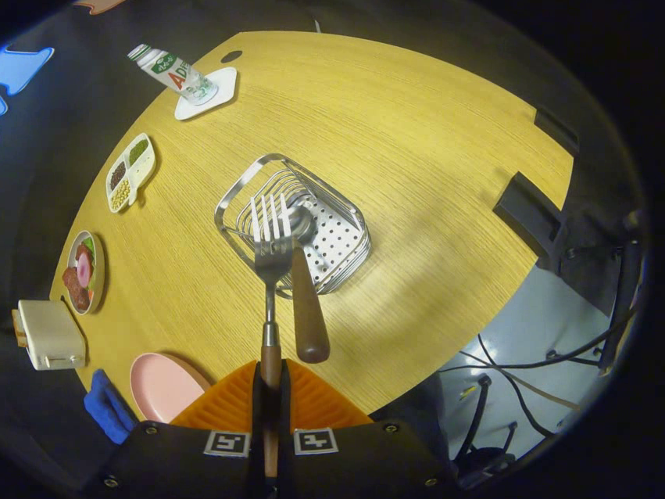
Between the wooden table seen at (x=392, y=144) and the blue cloth seen at (x=106, y=406), what's the distance (mm)? 669 mm
What distance separates the point at (x=101, y=146) from the pink plate seen at (x=165, y=385) (mm)? 686 mm
How big is the depth gap between the blue cloth seen at (x=106, y=406) and the spoon seen at (x=305, y=285) (mm)? 101 mm
Check whether the distance from the camera to the point at (x=419, y=139) exceeds 600 mm. (Y/N) N
The divided dish seen at (x=130, y=172) vs the point at (x=391, y=257): how much deeper into the scene is the first (mm)? 135 mm
